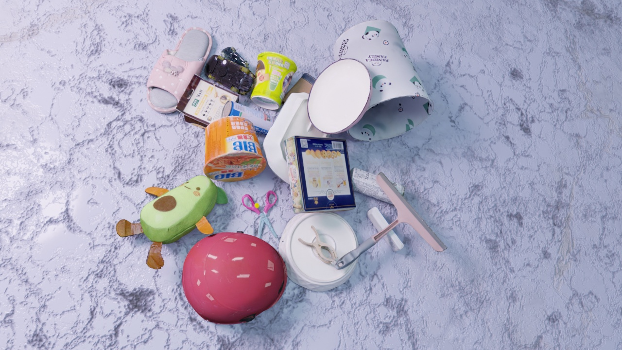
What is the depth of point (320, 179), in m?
1.06
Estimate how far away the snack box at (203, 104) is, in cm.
114.4
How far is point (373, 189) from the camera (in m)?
1.14
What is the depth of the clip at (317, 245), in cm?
105.7
